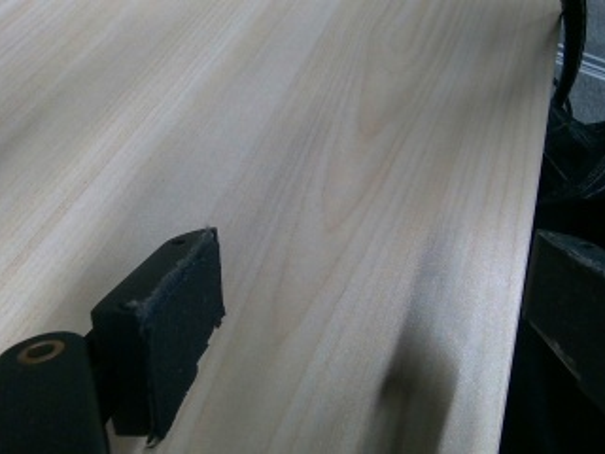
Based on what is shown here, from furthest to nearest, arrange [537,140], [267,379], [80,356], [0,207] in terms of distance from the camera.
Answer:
[537,140]
[0,207]
[267,379]
[80,356]

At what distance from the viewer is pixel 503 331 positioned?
0.425ft

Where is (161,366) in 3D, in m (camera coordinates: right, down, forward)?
(-0.023, 0.023, 0.071)

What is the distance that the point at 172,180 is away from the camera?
14.7cm

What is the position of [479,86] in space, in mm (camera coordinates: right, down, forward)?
(79, -63, 176)

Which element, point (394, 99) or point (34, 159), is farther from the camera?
point (394, 99)

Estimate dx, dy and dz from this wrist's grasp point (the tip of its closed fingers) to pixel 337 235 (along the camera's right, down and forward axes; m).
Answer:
(-0.007, -0.005, 0.029)

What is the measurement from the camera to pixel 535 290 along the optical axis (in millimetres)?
89

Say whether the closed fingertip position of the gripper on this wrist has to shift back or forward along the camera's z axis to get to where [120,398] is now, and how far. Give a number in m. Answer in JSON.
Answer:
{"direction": "back", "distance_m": 0.043}

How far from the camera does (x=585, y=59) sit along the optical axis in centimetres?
114.1

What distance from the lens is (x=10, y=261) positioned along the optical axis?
0.132 metres

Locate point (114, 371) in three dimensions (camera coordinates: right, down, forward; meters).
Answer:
(-0.030, 0.023, 0.068)

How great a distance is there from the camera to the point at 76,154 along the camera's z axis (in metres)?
0.150

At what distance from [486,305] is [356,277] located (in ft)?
0.148

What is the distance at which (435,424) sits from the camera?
0.381 feet

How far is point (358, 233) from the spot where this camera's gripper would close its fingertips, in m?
0.030

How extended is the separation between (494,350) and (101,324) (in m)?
0.113

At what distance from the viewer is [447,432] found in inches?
4.54

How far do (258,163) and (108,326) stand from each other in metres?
0.095

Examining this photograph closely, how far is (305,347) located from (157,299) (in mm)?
65

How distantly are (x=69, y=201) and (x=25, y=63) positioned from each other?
67mm

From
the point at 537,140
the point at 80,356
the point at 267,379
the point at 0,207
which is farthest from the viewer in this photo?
the point at 537,140

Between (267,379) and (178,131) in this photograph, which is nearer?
(267,379)

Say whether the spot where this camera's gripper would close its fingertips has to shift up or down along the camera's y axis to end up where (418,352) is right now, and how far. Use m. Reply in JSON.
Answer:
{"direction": "down", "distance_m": 0.032}

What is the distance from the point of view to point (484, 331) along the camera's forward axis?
12.9cm

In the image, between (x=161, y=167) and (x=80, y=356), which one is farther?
(x=161, y=167)
